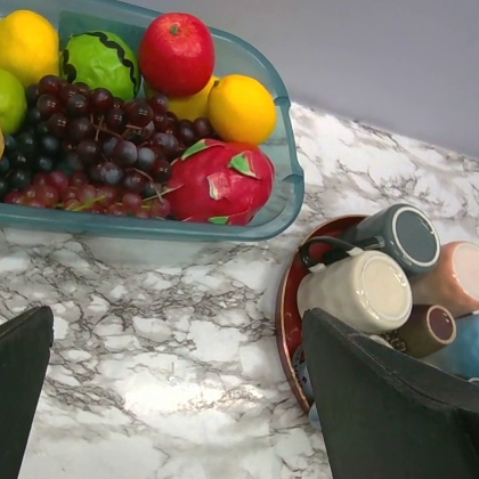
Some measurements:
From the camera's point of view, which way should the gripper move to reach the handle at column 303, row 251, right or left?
Right.
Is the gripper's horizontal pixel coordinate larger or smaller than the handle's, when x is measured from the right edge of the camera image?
Larger.
